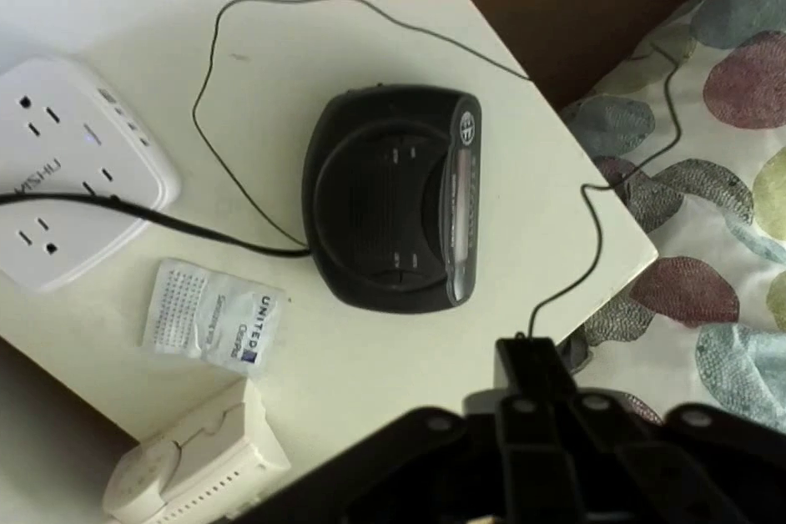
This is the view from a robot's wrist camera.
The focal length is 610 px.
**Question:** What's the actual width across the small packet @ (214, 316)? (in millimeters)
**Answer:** The small packet @ (214, 316): about 78 mm.

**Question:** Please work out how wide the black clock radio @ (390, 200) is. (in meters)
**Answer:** Looks like 0.107 m.

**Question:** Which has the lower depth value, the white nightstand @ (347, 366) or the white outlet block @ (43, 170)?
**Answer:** I'd say the white outlet block.

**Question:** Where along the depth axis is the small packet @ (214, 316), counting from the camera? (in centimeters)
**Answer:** Depth: 39.0 cm.

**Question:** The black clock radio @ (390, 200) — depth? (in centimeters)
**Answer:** Around 34.8 cm.

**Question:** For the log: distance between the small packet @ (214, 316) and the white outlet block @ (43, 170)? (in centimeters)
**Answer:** Close to 12.4 cm.

